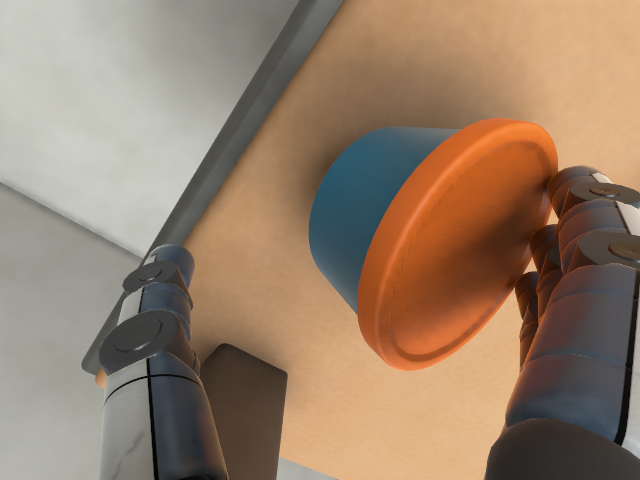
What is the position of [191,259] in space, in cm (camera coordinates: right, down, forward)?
(-5.7, 0.9, 13.8)

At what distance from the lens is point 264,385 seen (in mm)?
220

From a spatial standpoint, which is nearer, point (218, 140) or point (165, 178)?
point (218, 140)

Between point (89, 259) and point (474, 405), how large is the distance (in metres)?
1.174

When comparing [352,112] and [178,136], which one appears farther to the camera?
[178,136]

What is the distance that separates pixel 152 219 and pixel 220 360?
1.017 meters

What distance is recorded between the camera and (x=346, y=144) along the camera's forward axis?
15.1 centimetres

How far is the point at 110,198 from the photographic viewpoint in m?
1.037

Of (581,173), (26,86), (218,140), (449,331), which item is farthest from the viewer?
(26,86)

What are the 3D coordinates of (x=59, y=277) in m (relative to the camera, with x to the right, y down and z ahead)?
(-0.774, 0.111, 0.924)

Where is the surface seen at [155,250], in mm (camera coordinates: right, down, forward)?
(-72, 5, 136)

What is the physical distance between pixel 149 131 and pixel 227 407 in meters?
0.960

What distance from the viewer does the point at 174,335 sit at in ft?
0.288

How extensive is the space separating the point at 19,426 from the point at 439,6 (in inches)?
39.40

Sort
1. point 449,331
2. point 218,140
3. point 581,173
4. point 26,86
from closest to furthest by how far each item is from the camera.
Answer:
point 581,173 < point 449,331 < point 218,140 < point 26,86

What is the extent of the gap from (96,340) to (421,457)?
1.027 ft

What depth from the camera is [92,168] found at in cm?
98.5

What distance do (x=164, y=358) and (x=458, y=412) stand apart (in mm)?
271

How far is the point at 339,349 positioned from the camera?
0.745 ft

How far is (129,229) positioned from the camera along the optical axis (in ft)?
3.603

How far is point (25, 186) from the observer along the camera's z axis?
1.019 m

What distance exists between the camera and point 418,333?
0.362ft
